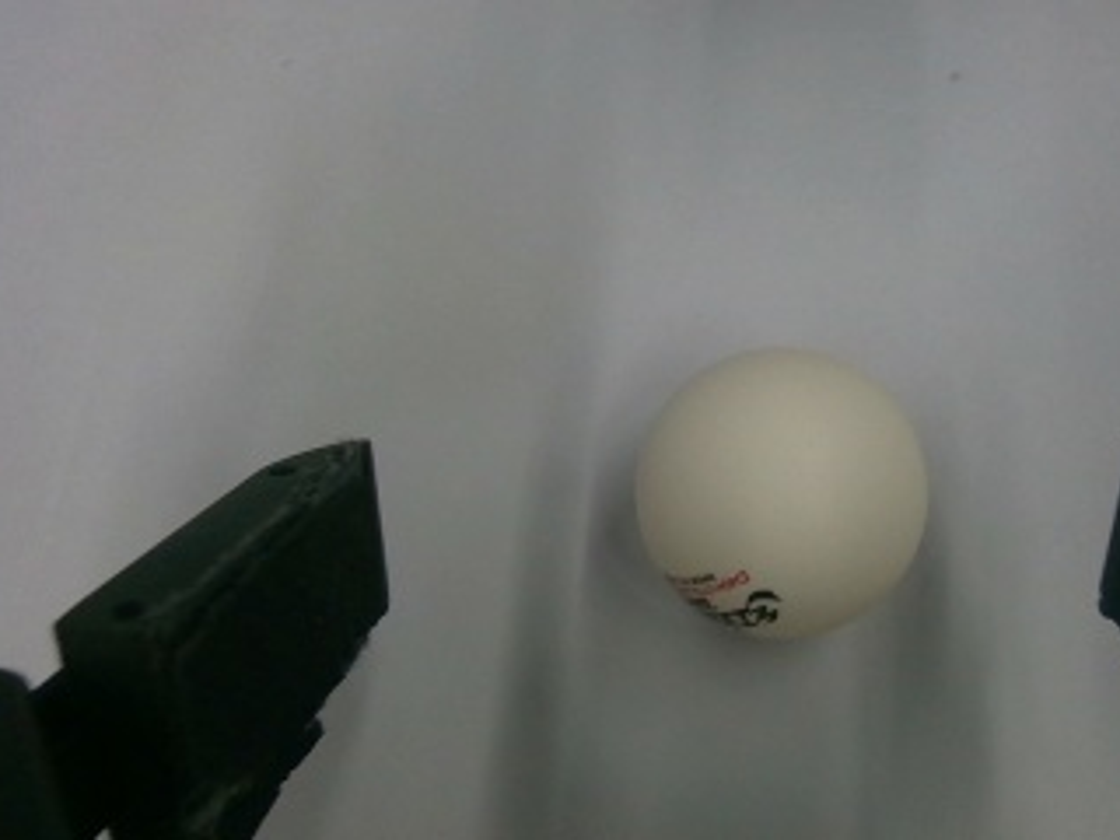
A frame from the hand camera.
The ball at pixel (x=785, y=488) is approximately 3.7 cm in width.
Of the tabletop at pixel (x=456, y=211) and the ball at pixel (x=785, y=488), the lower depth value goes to the ball.
